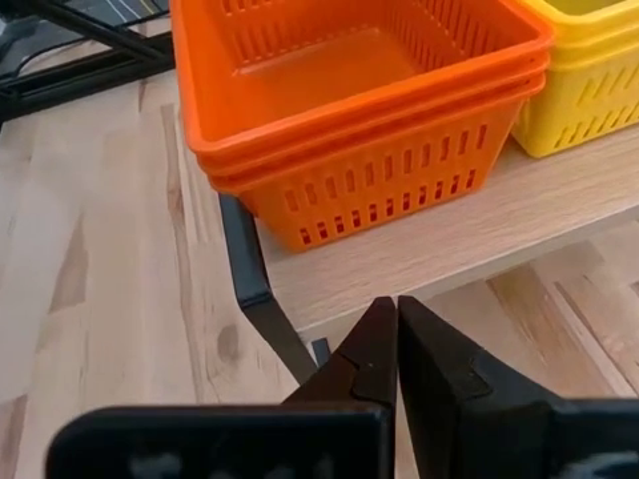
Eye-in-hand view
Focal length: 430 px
whats closer to the camera point (523, 276) or point (61, 310)
Answer in a sentence.
Answer:
Point (523, 276) is closer.
How much further from the camera does point (143, 329) appear to be than point (398, 290)? Report lengths in cm. Tell me briefly.
Answer:
by 20.0 cm
Looking at this photo, what's the depth of point (111, 157)? Report lengths in cm. Tell me briefly.
Answer:
Close to 53.2 cm.
What's the range from the camera to point (214, 169)? Report lengths in cm. Tell me briefly.
Answer:
Approximately 12.3 cm.
How far from the camera would you say point (153, 117) is? Report lengths in cm. Tell me briefly.
Answer:
56.6 cm.
What's the length of the vector from point (153, 117) to point (111, 157)? Report lengths in cm. Tell me briefly.
Answer:
roughly 7.6 cm
I'd like to know the distance between point (61, 310) and point (398, 290). Report lengths in cm. Tell me briefly.
Answer:
~34.5 cm
Checking: how far is point (214, 169) from point (523, 276)? Report lengths in cm. Tell me briefly.
Answer:
Best guess: 27.2 cm.
